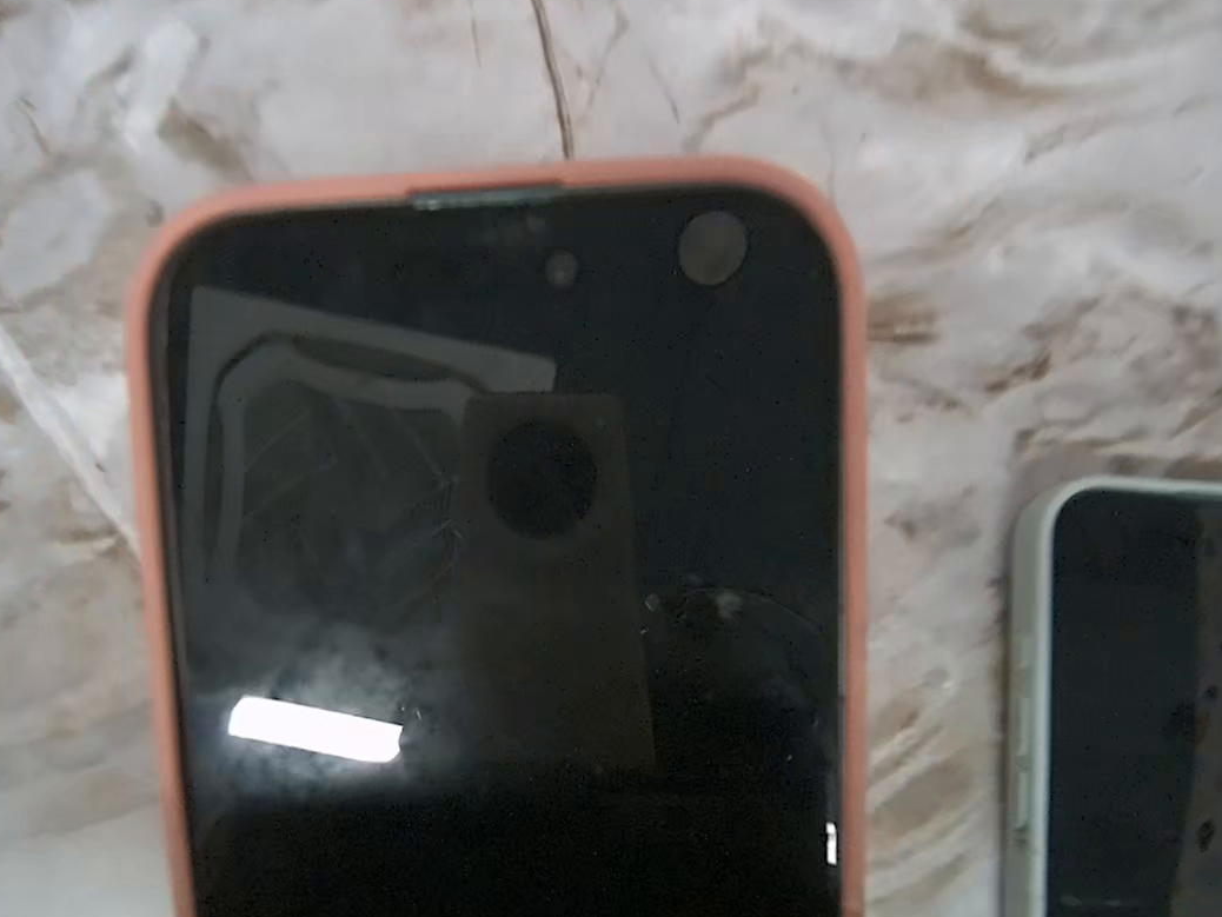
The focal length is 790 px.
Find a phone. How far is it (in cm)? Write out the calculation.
Pixel: (500, 398)
Edge pixels: (154, 701), (862, 699)
Span in pixels = sqrt((862 - 154)^2 + (701 - 699)^2) = 708 px
True span: about 6.8 cm
Depth = focal length * true span / span in pixels = 790 * 6.8 / 708 = 7.6 cm
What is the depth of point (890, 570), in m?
0.171
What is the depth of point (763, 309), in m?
0.075
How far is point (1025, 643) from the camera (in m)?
0.164
